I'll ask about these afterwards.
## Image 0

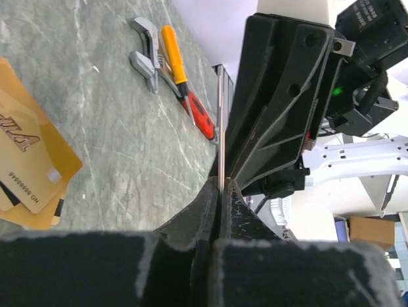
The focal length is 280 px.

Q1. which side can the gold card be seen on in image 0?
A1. left

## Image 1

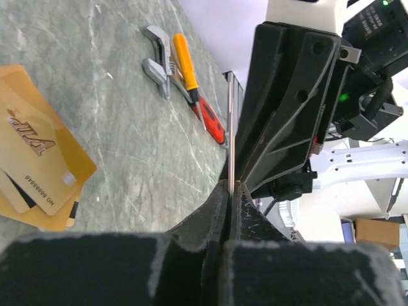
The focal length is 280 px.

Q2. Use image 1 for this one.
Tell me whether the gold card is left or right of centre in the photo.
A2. left

